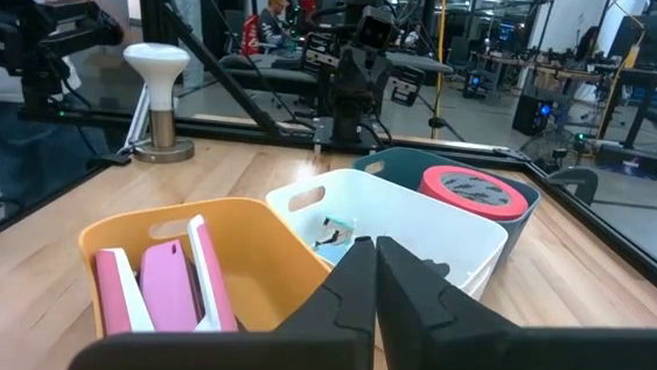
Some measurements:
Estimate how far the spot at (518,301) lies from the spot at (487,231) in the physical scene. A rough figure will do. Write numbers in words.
Ten centimetres.

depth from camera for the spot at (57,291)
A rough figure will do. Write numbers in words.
Thirty-three centimetres.

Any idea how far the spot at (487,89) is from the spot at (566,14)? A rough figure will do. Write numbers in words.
One hundred thirty-five centimetres.

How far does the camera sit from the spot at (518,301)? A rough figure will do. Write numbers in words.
Thirty-seven centimetres.

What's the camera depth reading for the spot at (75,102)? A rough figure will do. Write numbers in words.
Eighty centimetres.

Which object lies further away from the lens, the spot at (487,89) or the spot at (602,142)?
The spot at (487,89).

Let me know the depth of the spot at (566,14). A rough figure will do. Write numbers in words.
Four hundred seventy-six centimetres.

